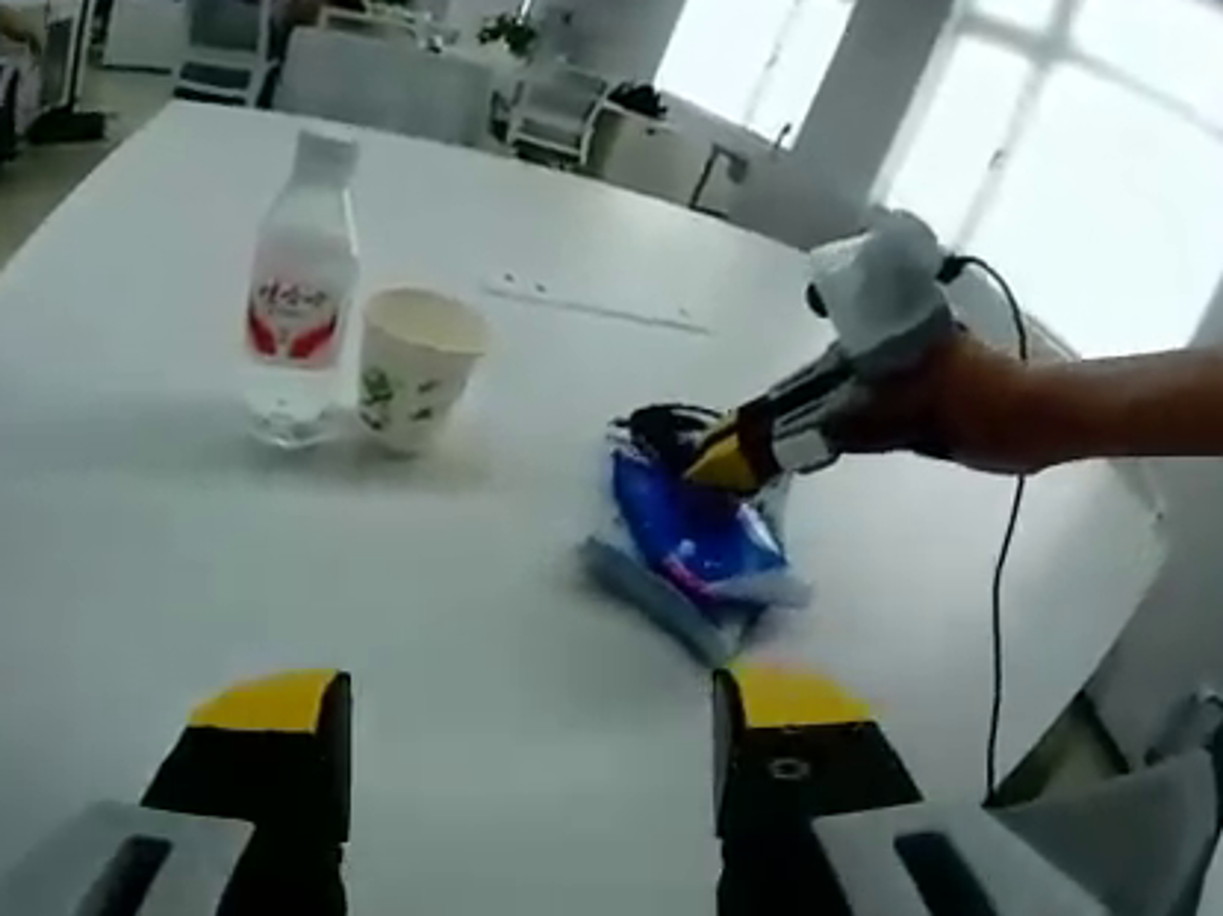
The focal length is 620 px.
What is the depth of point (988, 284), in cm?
210.1
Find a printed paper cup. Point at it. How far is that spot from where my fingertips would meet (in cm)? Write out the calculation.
Where the fingertips would meet: pixel (522, 643), depth ≈ 12.4 cm
Printed paper cup: pixel (416, 369), depth ≈ 32.5 cm
Forward = object depth − fingertip depth = 32.5 − 12.4 = 20.1 cm
Right of the fingertips ≈ -6.0 cm
Down from the fingertips ≈ -6.9 cm
Distance = √(forward² + right² + down²) = √(20.1² + (-6.0)² + (-6.9)²) = 22.1 cm
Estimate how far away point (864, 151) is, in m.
2.626
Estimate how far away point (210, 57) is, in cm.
214.9
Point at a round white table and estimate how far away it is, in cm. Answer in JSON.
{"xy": [75, 558], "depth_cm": 22.4}
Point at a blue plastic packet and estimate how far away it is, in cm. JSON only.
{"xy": [688, 546], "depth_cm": 34.3}
